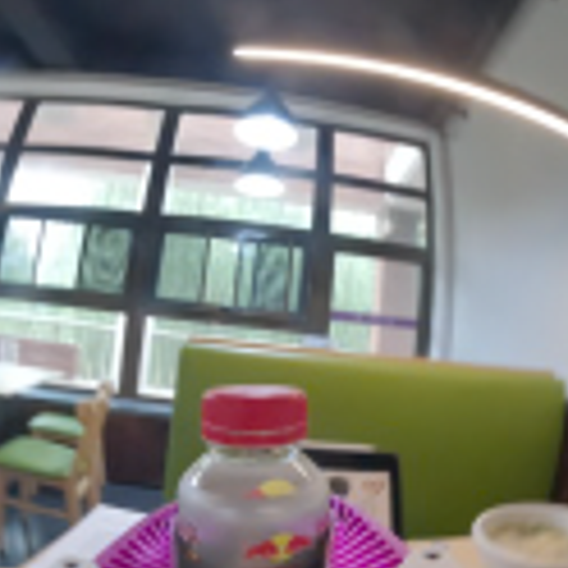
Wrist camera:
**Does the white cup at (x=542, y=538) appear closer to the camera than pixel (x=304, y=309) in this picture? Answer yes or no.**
yes

